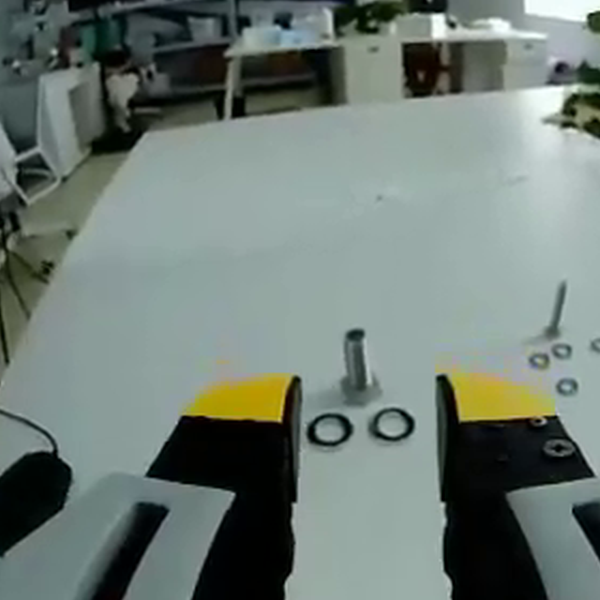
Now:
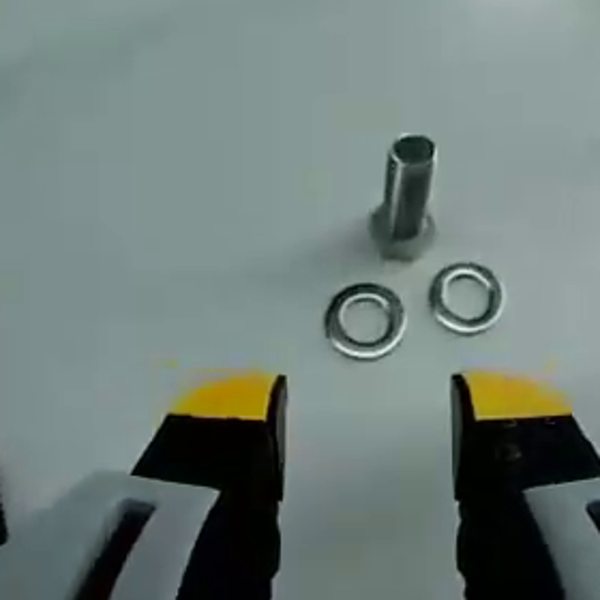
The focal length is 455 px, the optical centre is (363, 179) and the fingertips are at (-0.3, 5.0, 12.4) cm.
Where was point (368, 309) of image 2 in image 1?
[332, 425]
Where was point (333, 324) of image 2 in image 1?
[310, 433]
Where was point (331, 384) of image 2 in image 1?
[308, 463]
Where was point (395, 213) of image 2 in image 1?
[351, 375]
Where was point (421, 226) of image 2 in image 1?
[366, 383]
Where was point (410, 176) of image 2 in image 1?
[355, 346]
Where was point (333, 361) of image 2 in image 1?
[309, 450]
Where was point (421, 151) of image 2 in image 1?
[362, 333]
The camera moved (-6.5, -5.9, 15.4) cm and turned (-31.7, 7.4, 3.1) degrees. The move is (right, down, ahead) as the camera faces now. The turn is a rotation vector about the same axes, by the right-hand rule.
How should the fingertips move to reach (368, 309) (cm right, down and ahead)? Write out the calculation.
In image 1: (332, 425)
Lens distortion: too large to triangulate
Depth by eye ~ 20.5 cm
Right of the camera = (x - centre x) * depth / focal length = (368 - 363) * 20.5 / 455 = 0.2 cm
Down from the camera = (y - centre y) * depth / focal length = (309 - 179) * 20.5 / 455 = 5.9 cm
Offset = (right, down, depth) - fingertips = (0.2, 5.9, 20.5) - (-0.3, 5.0, 12.4) = (0.5, 0.9, 8.1) cm
If I closed now, would that point be between the fingertips? no
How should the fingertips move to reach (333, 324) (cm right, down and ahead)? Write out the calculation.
In image 1: (310, 433)
Lens distortion: too large to triangulate
Depth by eye ~ 19.9 cm
Right of the camera ~ -1.4 cm
Down from the camera ~ 6.6 cm
Offset = (right, down, depth) - fingertips = (-1.4, 6.6, 19.9) - (-0.3, 5.0, 12.4) = (-1.1, 1.6, 7.5) cm
If I closed now, would that point be between the fingertips? no
